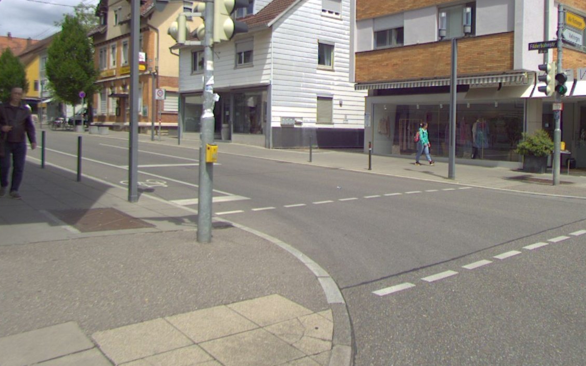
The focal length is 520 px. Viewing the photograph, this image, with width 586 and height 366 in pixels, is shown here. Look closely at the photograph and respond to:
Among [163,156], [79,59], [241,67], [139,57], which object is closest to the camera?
[139,57]

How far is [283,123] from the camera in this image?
84.5 feet

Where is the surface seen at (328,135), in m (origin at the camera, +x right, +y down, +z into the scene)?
(1.93, -2.46, 27.60)

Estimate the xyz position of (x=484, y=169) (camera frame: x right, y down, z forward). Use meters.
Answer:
(6.22, -0.43, 16.63)

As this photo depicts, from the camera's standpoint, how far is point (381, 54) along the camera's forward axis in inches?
823

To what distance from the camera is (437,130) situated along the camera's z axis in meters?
25.1

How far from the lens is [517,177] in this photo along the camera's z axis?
14546mm

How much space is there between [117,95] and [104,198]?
108ft

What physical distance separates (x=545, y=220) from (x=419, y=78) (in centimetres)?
1242

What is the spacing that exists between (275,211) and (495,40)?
12.2 m

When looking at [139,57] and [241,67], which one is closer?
[139,57]

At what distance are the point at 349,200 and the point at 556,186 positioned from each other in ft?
20.0

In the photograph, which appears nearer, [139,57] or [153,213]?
[153,213]

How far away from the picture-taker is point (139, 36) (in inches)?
339

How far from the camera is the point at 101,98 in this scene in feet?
148

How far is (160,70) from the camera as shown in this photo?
37.2m

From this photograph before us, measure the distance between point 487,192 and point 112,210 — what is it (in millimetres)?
7789

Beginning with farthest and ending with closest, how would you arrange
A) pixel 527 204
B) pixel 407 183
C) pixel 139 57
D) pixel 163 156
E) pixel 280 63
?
pixel 280 63 > pixel 163 156 > pixel 407 183 > pixel 527 204 > pixel 139 57

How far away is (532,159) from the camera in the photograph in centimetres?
1654

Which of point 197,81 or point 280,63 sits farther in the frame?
point 197,81

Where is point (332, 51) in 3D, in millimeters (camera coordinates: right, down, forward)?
(2143, -6851, 27509)

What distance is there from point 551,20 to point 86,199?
1573 centimetres

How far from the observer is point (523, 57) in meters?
16.1
